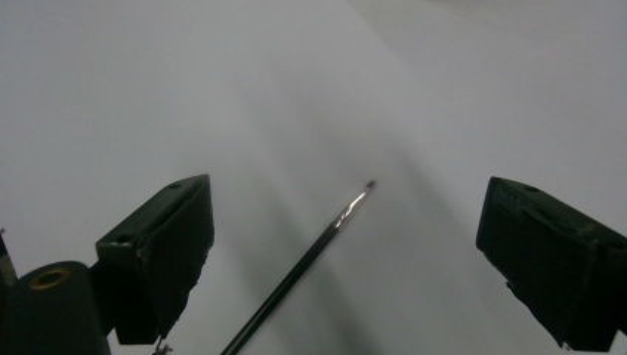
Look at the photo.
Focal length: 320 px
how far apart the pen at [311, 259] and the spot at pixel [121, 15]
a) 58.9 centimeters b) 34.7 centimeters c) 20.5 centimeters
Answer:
c
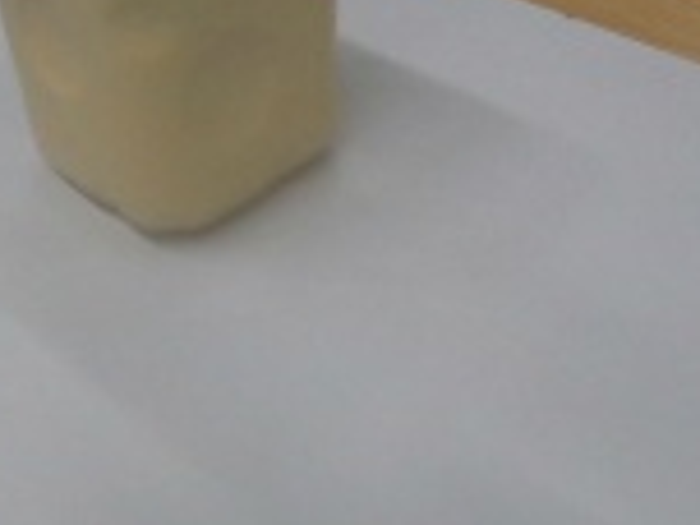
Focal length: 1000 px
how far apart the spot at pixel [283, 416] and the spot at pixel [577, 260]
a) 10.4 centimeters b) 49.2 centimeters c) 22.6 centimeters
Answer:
a
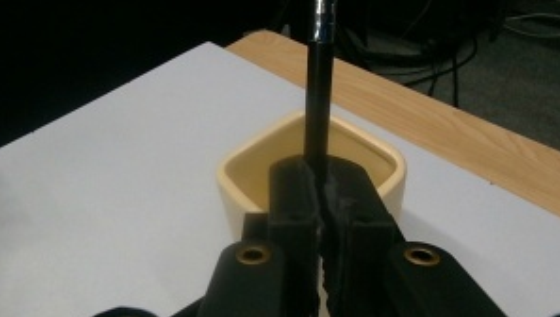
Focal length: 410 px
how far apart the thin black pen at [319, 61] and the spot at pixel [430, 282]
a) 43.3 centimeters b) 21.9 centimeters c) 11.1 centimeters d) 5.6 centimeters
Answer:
d
